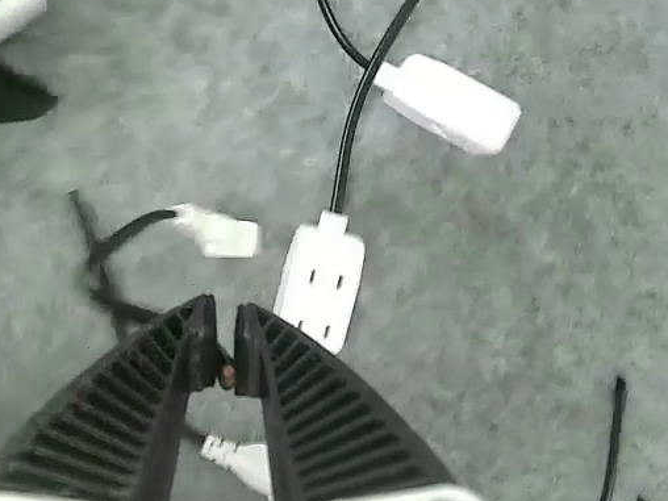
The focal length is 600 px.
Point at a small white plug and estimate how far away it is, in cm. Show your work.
Pixel: (455, 107)
Edges: (380, 67), (509, 136)
Span in pixels = √((509 - 380)² + (136 - 67)²) = 146 px
True span ≈ 5.7 cm
Depth = focal length × true span / span in pixels = 600 × 5.7 / 146 = 23.4 cm
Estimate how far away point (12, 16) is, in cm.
22.8
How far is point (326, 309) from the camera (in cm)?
25.0
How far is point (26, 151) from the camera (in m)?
0.242
